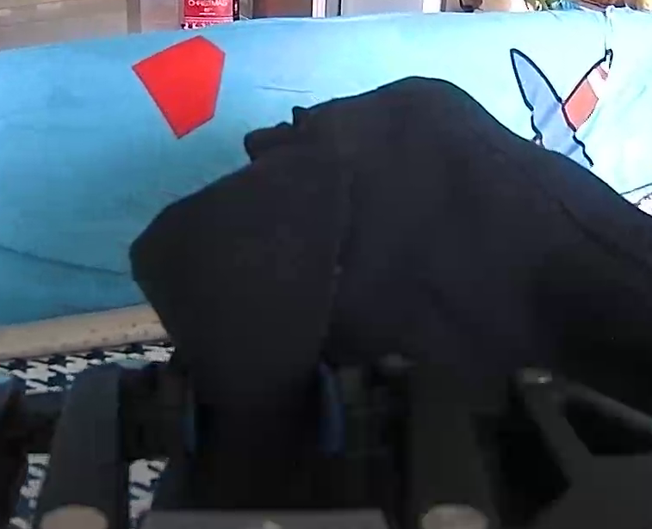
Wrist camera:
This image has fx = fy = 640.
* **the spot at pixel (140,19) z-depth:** 322 cm
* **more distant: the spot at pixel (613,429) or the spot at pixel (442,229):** the spot at pixel (442,229)
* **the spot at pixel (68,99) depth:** 37 cm
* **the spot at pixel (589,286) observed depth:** 16 cm
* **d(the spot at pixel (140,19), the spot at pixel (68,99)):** 322 cm
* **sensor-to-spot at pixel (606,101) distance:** 54 cm
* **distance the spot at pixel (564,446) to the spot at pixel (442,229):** 9 cm
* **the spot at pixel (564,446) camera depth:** 8 cm
